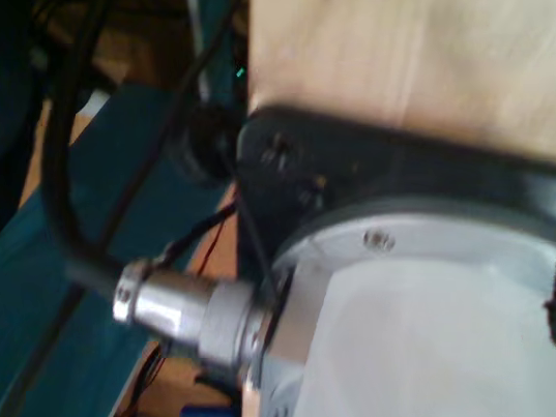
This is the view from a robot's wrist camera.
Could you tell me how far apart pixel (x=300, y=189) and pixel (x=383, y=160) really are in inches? 1.1 in
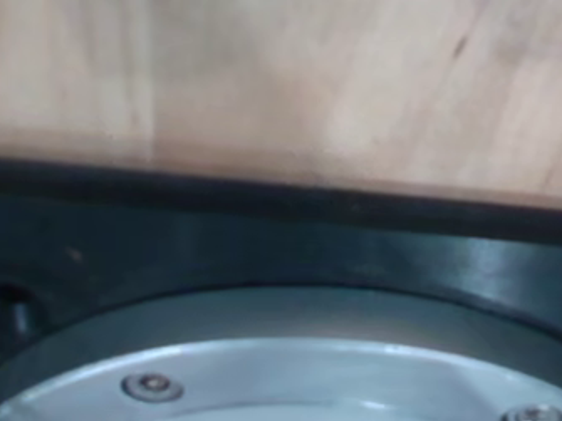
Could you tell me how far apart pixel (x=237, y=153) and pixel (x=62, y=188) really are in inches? 0.9 in
